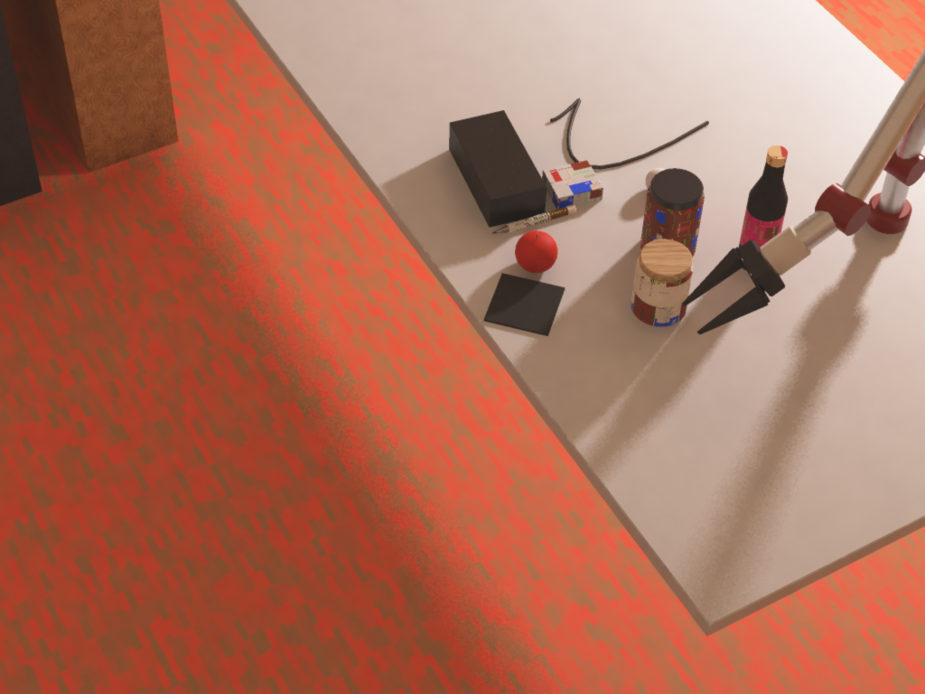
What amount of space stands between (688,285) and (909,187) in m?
0.42

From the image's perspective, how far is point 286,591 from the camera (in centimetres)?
340.0

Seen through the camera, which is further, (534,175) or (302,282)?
(302,282)

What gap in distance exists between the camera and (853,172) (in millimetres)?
2508

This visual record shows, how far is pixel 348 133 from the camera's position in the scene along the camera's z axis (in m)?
2.98

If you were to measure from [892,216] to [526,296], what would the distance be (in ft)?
1.99

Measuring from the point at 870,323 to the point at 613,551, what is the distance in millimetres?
928

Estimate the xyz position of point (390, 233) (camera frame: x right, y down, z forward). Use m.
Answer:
(-0.163, -0.258, 4.034)

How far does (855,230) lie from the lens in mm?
2512

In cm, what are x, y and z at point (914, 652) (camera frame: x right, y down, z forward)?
(85.1, 57.6, 333.8)

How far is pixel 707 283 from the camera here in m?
2.59

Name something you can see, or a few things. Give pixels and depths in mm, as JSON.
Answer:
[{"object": "bottle", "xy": [767, 201], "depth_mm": 2679}]

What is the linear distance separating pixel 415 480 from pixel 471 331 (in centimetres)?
41.9

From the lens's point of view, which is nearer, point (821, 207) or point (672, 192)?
point (821, 207)

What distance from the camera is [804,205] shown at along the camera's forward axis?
113.89 inches

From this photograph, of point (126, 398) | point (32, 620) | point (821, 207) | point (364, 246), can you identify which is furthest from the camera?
point (364, 246)

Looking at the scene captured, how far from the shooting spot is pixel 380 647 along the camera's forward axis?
332.3cm

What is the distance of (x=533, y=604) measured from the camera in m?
3.39
